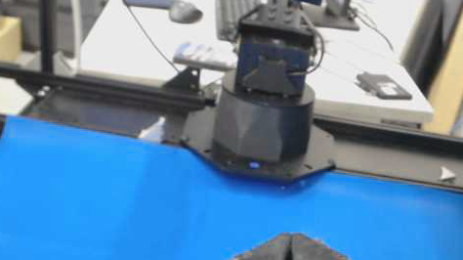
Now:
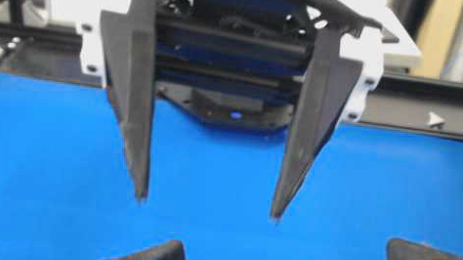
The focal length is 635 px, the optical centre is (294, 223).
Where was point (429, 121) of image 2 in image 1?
[441, 175]
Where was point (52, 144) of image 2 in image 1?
[77, 188]
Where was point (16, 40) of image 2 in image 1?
[46, 88]
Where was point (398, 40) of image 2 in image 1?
[410, 97]
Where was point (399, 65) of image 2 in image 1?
[412, 120]
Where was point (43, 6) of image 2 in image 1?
[73, 56]
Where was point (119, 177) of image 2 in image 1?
[141, 222]
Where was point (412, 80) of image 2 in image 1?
[423, 136]
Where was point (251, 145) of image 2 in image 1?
[268, 194]
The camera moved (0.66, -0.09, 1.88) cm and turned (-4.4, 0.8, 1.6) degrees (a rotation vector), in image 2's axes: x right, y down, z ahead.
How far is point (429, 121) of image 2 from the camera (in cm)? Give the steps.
Match in image 1: (441, 175)
Lens distortion: small
Without the rotation = (441, 175) rotated by (4.4, -0.8, -1.6) degrees = (431, 122)
Parallax in x = 431 - 429 = 2 px, too small to triangulate
Depth ≈ 84.6 cm
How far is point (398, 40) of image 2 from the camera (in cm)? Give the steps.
Match in image 1: (410, 97)
Lens distortion: small
Without the rotation = (410, 97) rotated by (4.4, -0.8, -1.6) degrees = (399, 43)
Parallax in y = 43 - 40 = 3 px, too small to triangulate
Depth ≈ 119.3 cm
